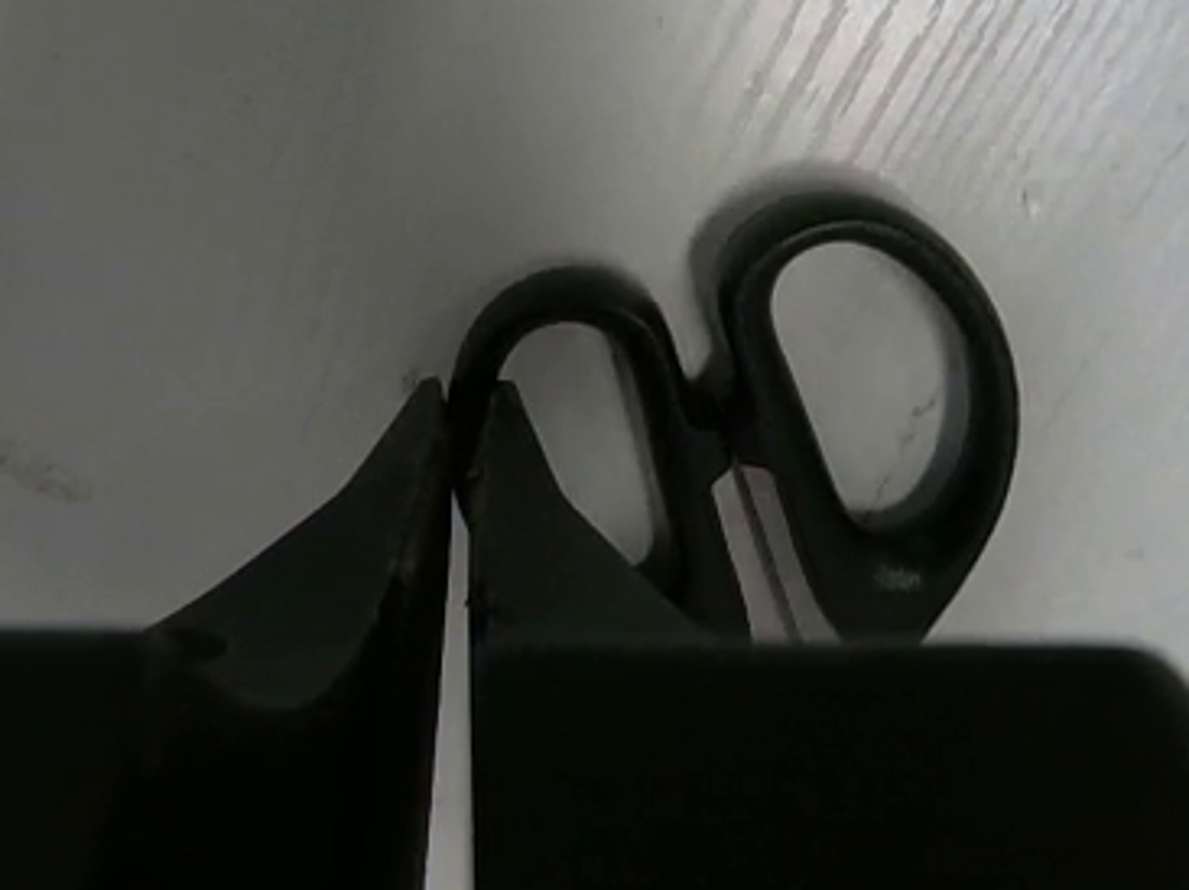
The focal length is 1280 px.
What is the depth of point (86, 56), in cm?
14.2
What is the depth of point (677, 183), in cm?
14.2
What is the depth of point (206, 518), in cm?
16.3
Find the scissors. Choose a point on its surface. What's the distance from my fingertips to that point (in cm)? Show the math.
Where the fingertips would meet: pixel (466, 411), depth ≈ 14.9 cm
Scissors: pixel (885, 573), depth ≈ 15.2 cm
Forward = object depth - fingertip depth = 15.2 - 14.9 = 0.3 cm
Right of the fingertips ≈ 5.0 cm
Down from the fingertips ≈ 2.0 cm
Distance = √(forward² + right² + down²) = √(0.3² + 5.0² + 2.0²) = 5.4 cm
